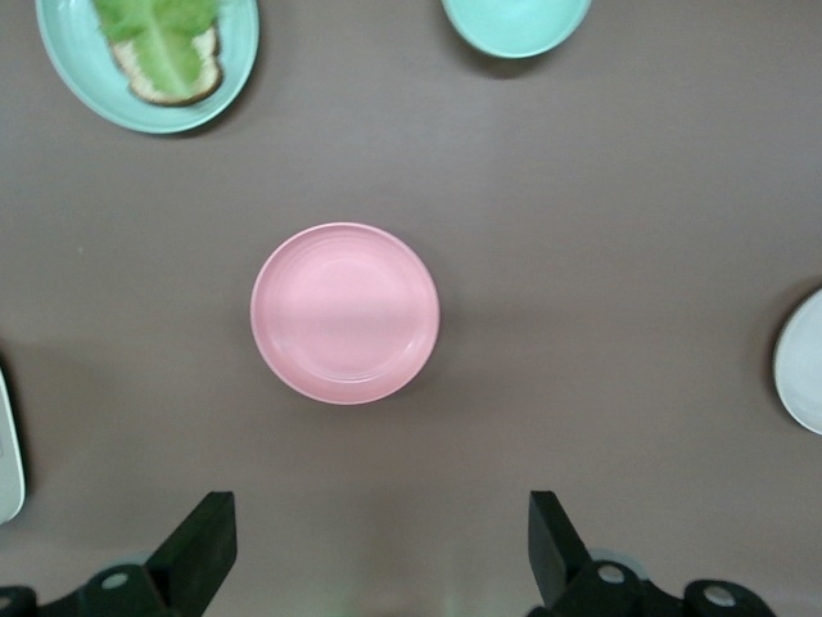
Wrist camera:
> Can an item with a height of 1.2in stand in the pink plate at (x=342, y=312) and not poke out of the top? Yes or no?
no
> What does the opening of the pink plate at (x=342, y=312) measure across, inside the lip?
7.4in
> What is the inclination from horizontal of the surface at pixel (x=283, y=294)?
22°
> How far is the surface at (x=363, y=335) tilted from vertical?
89°
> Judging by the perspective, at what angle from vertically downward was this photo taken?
13°
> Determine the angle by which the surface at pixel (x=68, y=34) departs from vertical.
66°
